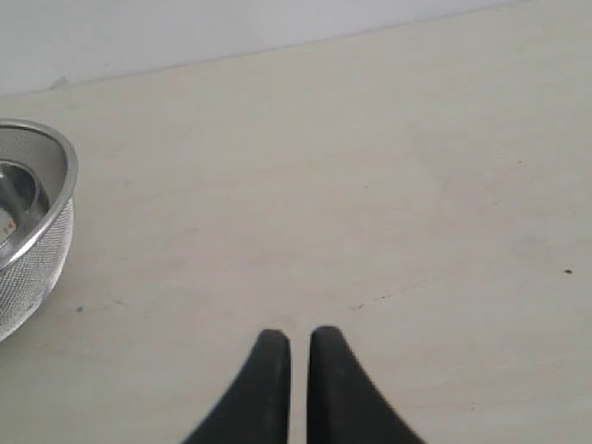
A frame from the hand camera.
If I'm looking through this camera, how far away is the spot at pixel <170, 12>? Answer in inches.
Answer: 23.8 in.
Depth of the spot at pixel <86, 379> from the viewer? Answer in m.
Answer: Approximately 0.325 m.
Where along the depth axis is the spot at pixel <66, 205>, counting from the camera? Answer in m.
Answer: 0.336 m from the camera.
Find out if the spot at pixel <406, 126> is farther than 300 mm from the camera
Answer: yes
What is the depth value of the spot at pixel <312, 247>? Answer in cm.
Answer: It's 37.9 cm away.
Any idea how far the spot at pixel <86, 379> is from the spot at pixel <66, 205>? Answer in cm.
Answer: About 9.6 cm.
